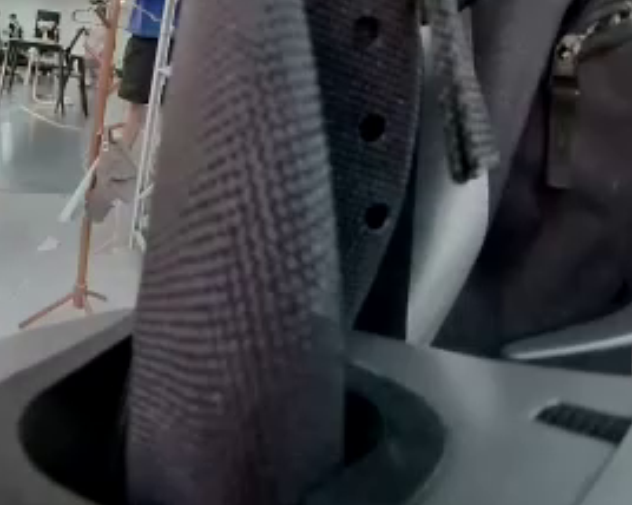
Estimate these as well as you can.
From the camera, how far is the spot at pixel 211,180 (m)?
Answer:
0.059 m
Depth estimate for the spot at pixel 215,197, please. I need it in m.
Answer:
0.060 m
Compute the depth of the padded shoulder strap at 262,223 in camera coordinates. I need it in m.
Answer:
0.062 m
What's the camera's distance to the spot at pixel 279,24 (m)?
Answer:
0.056 m
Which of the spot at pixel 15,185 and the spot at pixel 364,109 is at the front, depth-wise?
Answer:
the spot at pixel 364,109
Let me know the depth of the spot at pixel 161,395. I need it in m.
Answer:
0.070 m
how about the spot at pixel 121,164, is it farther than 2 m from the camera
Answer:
no
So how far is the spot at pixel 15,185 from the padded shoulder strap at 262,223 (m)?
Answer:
1.976 m
